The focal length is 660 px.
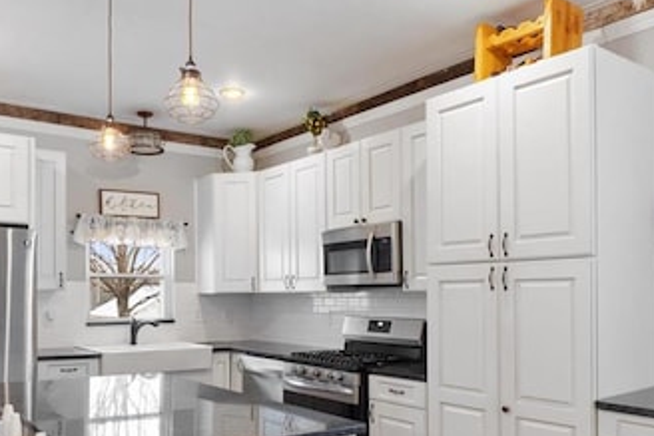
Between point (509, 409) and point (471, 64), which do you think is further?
point (471, 64)

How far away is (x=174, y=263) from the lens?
5.55 meters

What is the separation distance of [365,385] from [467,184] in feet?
4.28

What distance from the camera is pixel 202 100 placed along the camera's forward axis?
2480 mm

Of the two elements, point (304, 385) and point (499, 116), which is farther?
point (304, 385)

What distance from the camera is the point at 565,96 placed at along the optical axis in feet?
9.94

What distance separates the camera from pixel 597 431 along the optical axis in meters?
2.77

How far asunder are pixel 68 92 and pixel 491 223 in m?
3.06

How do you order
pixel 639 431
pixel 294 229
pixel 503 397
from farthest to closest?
pixel 294 229 → pixel 503 397 → pixel 639 431

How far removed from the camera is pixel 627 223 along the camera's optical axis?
302 cm

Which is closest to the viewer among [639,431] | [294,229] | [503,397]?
[639,431]

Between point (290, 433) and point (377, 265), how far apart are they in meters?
2.30

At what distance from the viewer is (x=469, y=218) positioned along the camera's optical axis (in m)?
3.37

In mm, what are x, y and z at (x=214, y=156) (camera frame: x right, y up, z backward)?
(-1021, 539, -5941)

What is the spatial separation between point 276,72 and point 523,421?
8.55ft

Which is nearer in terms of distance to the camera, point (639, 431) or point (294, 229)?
point (639, 431)

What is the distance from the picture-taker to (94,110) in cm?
502

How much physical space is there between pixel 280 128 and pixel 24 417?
3.92 meters

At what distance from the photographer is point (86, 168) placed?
16.9 ft

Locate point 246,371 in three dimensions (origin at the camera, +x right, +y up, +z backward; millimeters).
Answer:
(-614, -1167, -4854)

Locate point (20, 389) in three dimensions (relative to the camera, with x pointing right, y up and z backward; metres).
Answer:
(-1.34, -0.75, -2.70)

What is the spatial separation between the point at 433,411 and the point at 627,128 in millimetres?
1618

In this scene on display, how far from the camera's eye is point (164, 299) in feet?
18.1
